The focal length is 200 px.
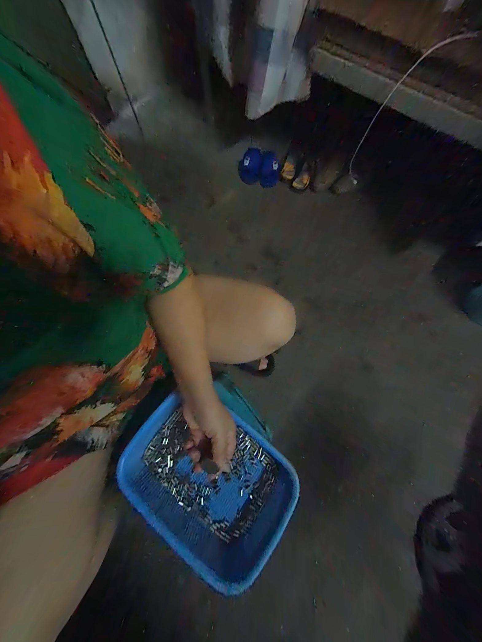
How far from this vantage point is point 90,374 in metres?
0.28

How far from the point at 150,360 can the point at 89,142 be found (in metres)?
0.31

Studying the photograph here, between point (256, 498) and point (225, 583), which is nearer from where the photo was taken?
point (225, 583)

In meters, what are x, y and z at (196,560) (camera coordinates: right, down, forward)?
(-0.071, 0.380, 0.322)

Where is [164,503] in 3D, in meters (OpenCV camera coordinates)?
(-0.138, 0.332, 0.369)

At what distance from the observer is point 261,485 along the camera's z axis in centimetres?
40.3

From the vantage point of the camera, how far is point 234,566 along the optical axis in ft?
1.08

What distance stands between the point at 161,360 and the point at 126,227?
10.64 inches

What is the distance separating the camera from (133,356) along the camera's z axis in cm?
34.2

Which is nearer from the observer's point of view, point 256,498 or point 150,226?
point 150,226

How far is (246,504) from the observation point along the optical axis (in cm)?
39.4

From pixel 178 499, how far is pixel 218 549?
0.10 metres

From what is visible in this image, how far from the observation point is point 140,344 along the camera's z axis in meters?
0.34

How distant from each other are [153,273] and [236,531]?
48.1 cm

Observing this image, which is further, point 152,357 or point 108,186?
point 152,357

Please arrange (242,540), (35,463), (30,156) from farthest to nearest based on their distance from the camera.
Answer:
(242,540) > (35,463) > (30,156)

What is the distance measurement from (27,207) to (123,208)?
83 mm

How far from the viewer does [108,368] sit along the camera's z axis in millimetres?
295

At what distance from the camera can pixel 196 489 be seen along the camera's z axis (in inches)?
15.71

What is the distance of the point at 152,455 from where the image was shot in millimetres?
406

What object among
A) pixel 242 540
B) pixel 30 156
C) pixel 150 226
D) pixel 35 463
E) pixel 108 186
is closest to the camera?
pixel 30 156

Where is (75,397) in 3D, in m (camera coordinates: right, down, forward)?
(-0.227, 0.106, 0.280)

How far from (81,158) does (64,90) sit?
1.46 inches
